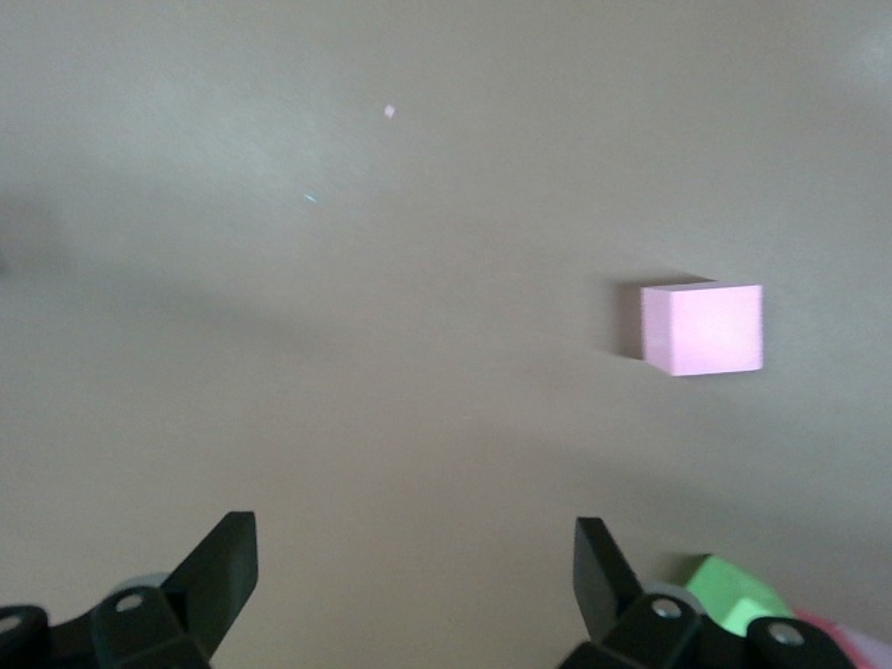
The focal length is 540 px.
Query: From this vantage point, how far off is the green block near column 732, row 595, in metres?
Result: Somewhere near 0.415 metres.
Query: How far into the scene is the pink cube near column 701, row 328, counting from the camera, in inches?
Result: The pink cube near column 701, row 328 sits about 14.7 inches away.
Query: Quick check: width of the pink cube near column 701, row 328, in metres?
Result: Looks like 0.082 metres.
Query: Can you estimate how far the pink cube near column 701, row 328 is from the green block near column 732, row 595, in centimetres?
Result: It comes to 21.6 centimetres.
